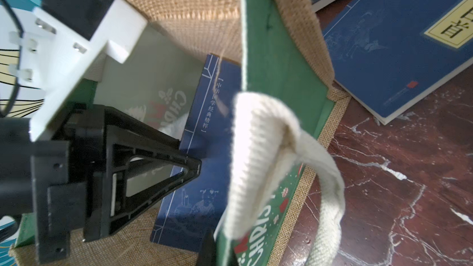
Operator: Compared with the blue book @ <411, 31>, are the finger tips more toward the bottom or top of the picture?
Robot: bottom
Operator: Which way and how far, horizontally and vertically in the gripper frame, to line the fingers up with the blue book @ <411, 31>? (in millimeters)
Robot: right by 200 mm, up by 85 mm
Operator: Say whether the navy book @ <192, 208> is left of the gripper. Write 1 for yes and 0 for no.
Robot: 1
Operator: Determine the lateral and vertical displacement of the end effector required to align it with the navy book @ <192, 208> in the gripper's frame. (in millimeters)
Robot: left by 23 mm, down by 58 mm
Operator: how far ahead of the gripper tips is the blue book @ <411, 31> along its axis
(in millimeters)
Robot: around 157 mm
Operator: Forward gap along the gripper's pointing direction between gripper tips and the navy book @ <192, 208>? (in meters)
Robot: around 0.072 m
